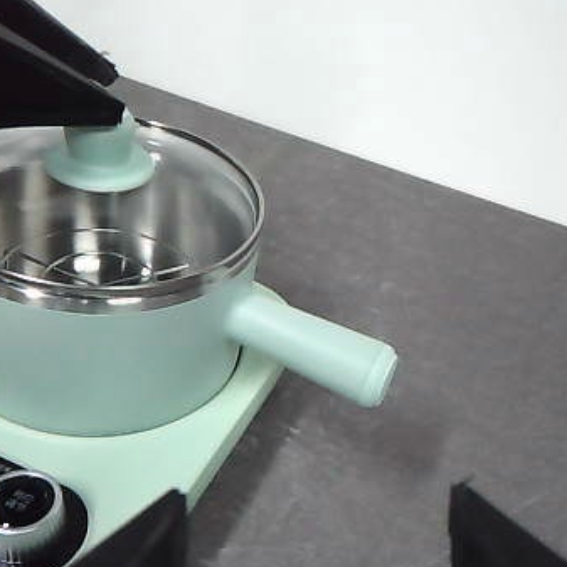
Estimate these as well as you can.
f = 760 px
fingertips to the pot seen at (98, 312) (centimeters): 22.0
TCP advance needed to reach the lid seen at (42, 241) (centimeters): 28.4
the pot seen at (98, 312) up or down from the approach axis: down
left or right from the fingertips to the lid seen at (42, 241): left
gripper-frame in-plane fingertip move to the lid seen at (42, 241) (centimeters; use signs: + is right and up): (-14.3, -2.8)
